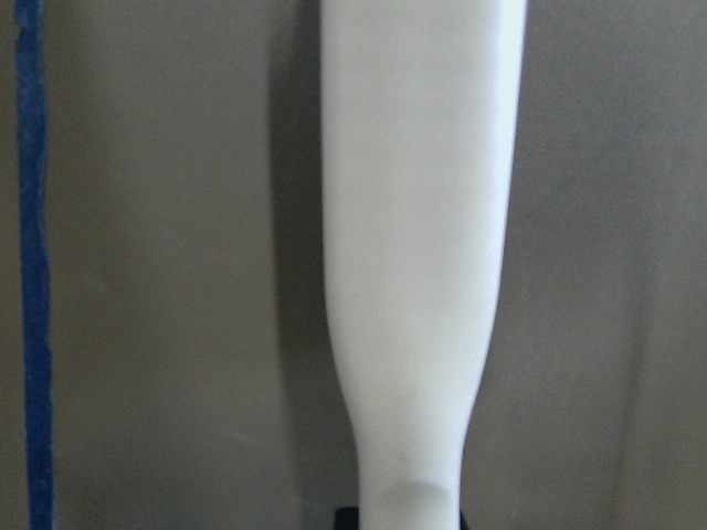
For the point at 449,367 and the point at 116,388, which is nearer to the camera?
the point at 449,367

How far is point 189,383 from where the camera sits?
0.18 metres

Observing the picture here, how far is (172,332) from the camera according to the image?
0.17m

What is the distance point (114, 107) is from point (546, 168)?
139 millimetres

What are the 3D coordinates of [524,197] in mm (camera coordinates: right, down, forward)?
(54, -21, 164)

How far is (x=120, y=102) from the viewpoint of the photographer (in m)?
0.16

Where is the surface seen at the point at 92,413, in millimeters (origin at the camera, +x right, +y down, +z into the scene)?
(-92, 53, 179)

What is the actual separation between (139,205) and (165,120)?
29 mm

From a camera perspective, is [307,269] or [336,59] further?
[307,269]

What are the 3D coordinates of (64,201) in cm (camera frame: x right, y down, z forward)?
(-9.5, -2.0, 16.7)

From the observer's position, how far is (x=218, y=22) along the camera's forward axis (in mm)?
157

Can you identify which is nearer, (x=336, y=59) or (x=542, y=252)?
(x=336, y=59)

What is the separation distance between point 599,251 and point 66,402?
189 mm

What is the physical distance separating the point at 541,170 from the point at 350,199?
0.07 metres

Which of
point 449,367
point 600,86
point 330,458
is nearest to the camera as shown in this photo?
point 449,367

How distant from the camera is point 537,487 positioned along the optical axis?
18.0 cm

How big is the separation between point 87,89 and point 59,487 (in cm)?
14.0

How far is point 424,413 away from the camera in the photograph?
0.393 feet

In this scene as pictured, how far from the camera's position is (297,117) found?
0.530 ft

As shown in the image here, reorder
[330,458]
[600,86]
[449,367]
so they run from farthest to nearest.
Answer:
[330,458] → [600,86] → [449,367]

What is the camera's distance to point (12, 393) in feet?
0.59

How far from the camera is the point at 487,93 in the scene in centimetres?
12.4
